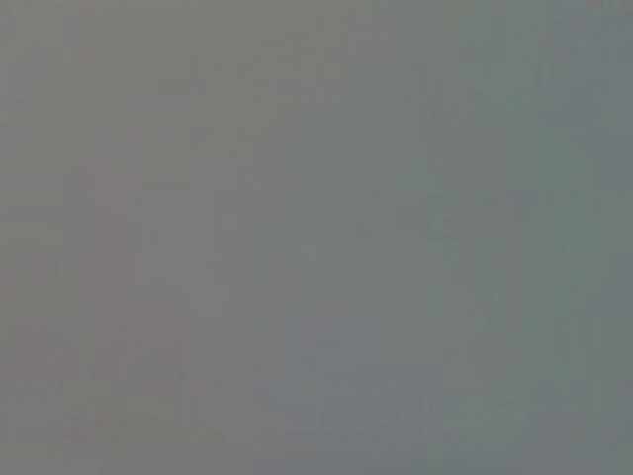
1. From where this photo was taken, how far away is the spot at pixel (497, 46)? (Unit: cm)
About 17.4 centimetres.
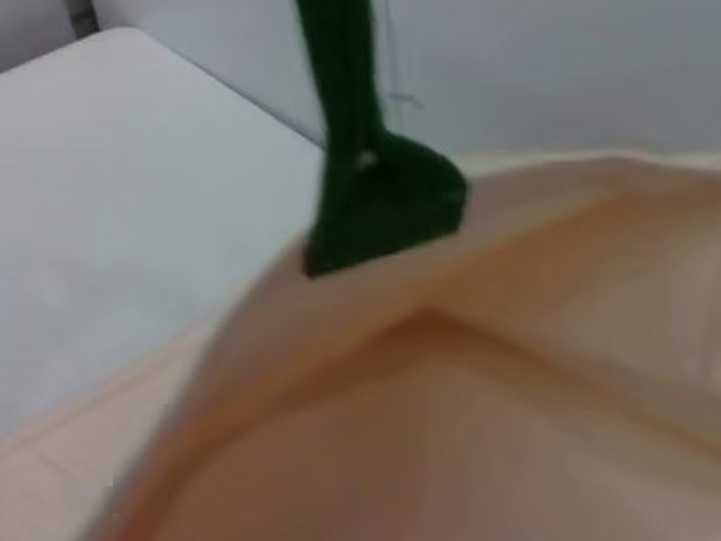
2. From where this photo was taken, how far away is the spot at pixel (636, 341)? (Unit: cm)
About 42.8 centimetres.
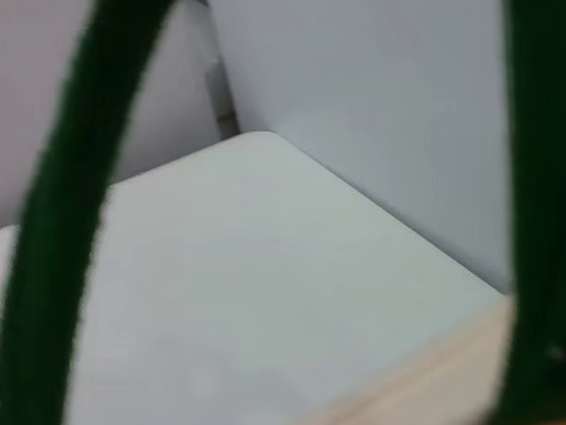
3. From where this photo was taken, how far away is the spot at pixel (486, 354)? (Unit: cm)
About 48.0 centimetres.
